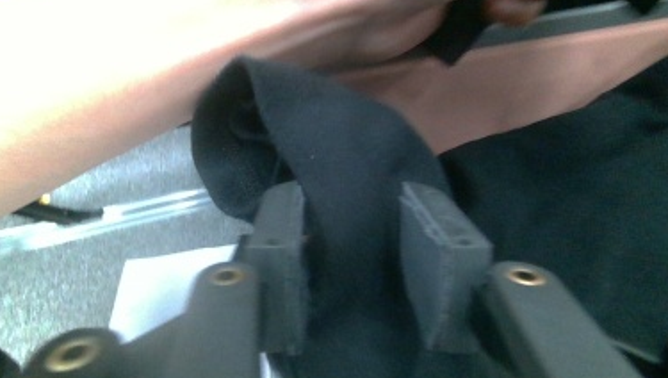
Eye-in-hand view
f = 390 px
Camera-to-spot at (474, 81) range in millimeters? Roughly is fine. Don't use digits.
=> Two hundred sixteen millimetres
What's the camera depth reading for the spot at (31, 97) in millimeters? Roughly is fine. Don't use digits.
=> One hundred eleven millimetres
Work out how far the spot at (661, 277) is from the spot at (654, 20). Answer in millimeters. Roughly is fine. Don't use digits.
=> One hundred thirty-six millimetres
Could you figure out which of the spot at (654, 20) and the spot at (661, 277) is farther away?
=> The spot at (654, 20)
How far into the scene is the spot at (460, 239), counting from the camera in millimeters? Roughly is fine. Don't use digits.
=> Seventy-six millimetres
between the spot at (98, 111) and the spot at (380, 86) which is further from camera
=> The spot at (380, 86)
